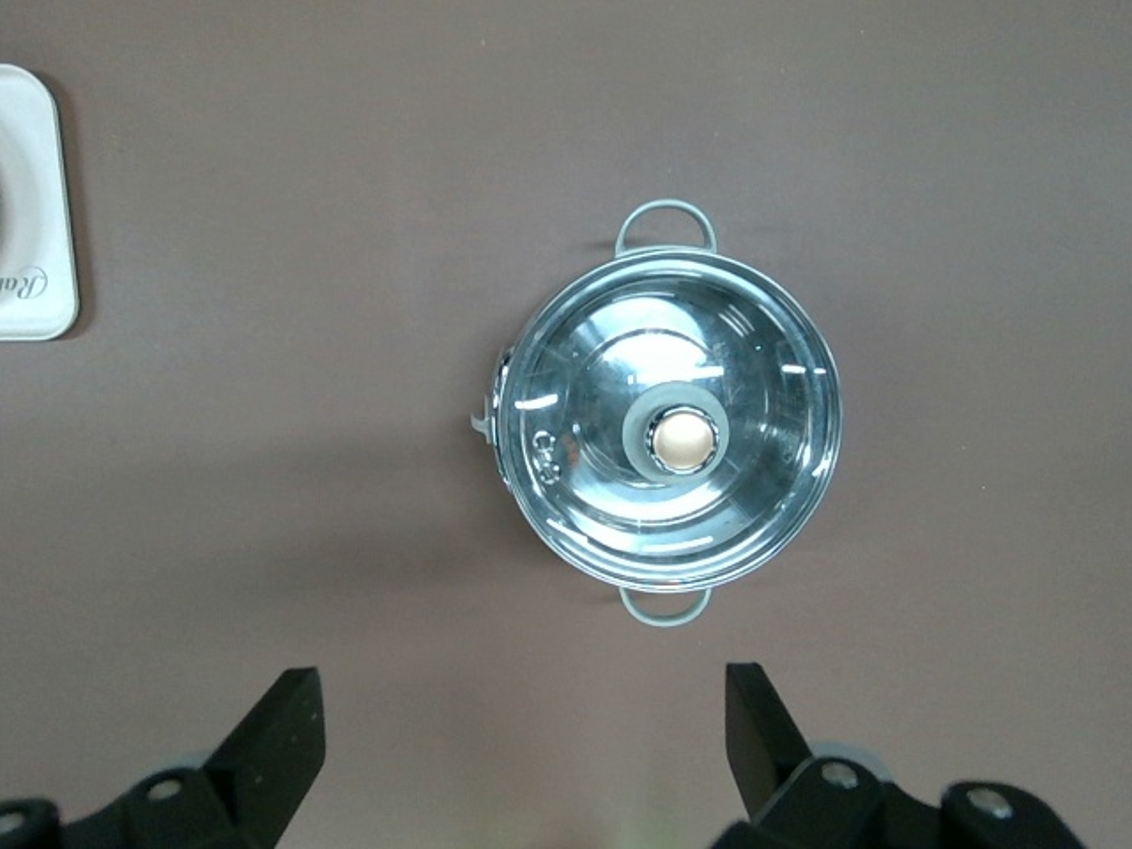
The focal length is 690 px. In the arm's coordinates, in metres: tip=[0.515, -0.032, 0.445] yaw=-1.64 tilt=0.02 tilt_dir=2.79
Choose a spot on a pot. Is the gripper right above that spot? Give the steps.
Pot: pixel (662, 420)
Spot straight below the gripper: (554, 436)
Gap right in the image ≈ 0.071 m
Gap up in the image ≈ 0.027 m
Image right, in the arm's axes = (cos(yaw), sin(yaw)) = (cos(-1.64), sin(-1.64)) = (-0.069, -0.998)
Image up, in the arm's axes = (-sin(yaw), cos(yaw)) = (0.998, -0.069)
Move = gap right × image right + gap up × image up = 0.071 × (-0.069, -0.998) + 0.027 × (0.998, -0.069) = (0.022, -0.073) m
Goal = tip + move = (0.515, -0.032) + (0.022, -0.073) = (0.537, -0.105) m
Distance to move = √(0.022² + (-0.073)²) = 0.076 m
Lined up (within 0.02 m)? 0.076 ≥ 0.02, so no
